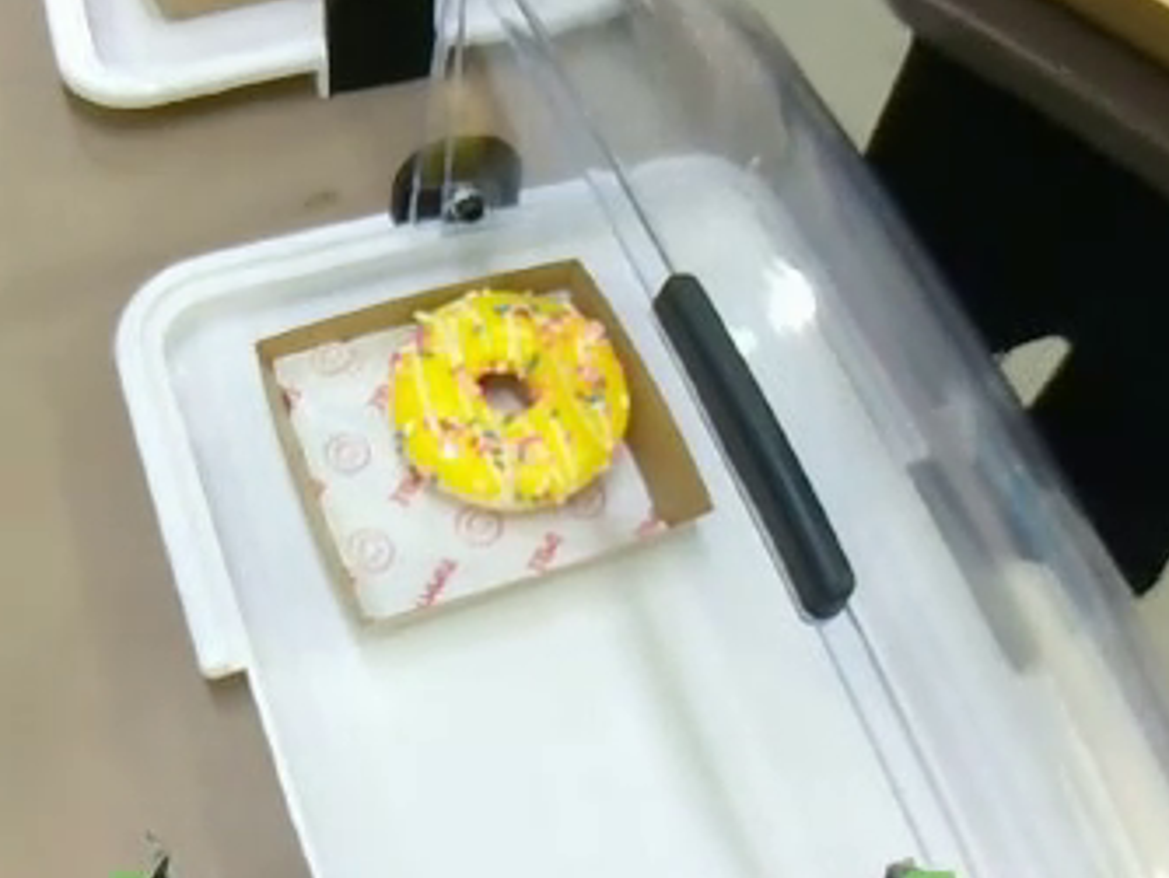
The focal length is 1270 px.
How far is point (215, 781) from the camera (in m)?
0.45
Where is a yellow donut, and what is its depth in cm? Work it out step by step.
Location: (505, 459)
Endpoints: (390, 400), (628, 400)
Size in the image = 628 - 390 = 238 px
Actual size ≈ 9.3 cm
Distance from the camera = focal length × actual size / size in the image = 1270 × 9.3 / 238 = 49.6 cm
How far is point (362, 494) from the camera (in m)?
0.49
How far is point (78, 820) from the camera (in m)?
0.43
